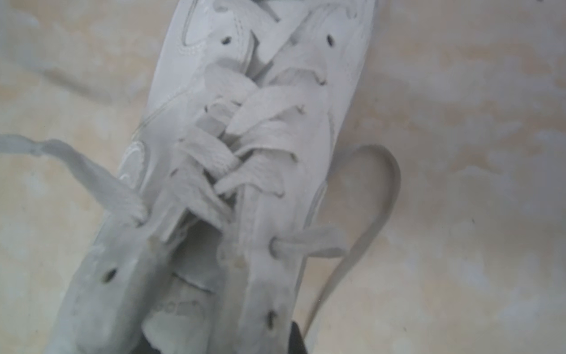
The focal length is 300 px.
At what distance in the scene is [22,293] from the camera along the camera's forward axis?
0.564ft

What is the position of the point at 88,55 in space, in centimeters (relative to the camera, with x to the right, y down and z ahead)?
(-11.6, -6.7, 16.9)

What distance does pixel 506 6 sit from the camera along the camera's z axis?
16.7cm

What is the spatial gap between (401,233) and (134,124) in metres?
0.161

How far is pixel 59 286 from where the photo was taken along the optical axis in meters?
0.172

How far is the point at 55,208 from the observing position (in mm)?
171

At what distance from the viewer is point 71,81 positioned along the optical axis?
0.170m

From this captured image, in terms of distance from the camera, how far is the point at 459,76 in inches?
6.60

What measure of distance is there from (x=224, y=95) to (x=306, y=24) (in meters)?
0.035

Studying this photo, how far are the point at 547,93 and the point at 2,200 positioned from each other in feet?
1.031

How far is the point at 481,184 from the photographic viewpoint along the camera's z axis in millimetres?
168

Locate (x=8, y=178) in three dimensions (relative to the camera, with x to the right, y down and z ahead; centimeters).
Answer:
(-16.3, 0.1, 17.1)

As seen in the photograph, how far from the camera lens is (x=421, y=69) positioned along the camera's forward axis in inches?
6.61

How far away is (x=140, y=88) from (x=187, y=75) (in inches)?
3.31

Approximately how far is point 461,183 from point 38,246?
242 millimetres

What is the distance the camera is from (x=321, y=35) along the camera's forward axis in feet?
0.311

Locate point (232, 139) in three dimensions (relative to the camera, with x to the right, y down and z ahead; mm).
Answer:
(-13, -9, 77)

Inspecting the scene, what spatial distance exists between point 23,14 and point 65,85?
1.95 inches
